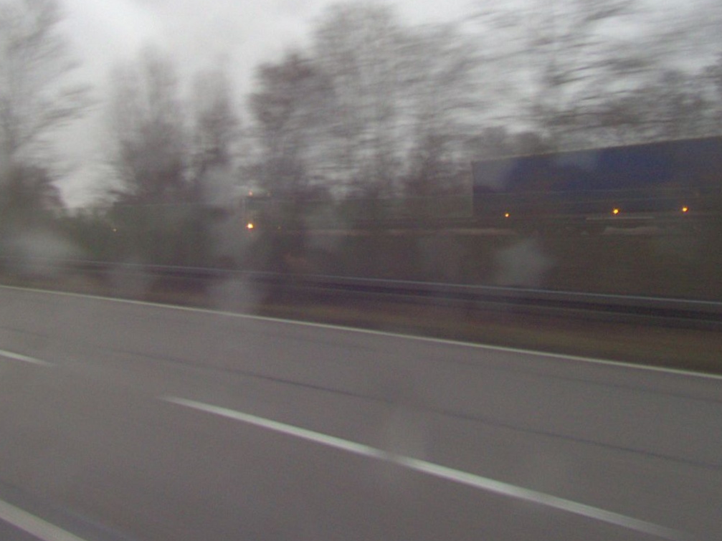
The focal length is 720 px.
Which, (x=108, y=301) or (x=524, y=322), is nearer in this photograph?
(x=524, y=322)

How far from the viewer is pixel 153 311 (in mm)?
11610

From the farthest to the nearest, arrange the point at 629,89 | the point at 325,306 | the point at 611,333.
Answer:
the point at 629,89, the point at 325,306, the point at 611,333

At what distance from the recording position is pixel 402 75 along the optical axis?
3079 cm

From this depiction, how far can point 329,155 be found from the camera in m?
29.0

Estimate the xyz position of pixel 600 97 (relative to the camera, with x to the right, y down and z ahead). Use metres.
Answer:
(8.15, -5.83, 25.34)

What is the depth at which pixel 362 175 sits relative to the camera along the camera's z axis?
1109 inches

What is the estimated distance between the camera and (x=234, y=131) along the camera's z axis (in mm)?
32804

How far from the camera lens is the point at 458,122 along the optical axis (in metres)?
28.9

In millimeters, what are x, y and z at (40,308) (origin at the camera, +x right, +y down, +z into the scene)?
(-5615, 673, 12060)

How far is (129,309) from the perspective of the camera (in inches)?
482

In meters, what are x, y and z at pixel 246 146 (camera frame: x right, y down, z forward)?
(-5.26, -5.49, 32.04)

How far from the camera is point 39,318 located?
35.2 feet

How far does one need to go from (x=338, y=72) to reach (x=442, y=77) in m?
4.14

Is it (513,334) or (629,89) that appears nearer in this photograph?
(513,334)

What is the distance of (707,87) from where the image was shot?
20899 millimetres

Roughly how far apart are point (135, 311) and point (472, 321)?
5.57 meters

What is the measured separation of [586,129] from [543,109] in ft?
10.1

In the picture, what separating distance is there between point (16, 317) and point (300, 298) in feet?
15.3

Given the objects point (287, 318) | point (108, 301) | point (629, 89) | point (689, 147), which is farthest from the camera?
point (689, 147)

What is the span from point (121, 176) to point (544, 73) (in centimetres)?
2040

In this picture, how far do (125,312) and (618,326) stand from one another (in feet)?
23.9

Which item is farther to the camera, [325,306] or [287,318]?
[325,306]
